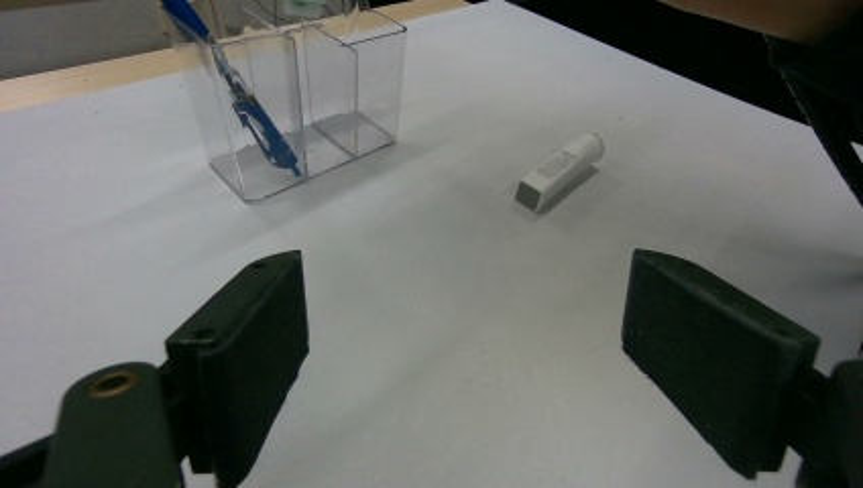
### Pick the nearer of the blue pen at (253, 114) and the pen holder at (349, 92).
blue pen

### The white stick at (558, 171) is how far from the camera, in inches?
12.1

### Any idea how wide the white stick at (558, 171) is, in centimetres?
2.5

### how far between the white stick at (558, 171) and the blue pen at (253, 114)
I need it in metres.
0.198

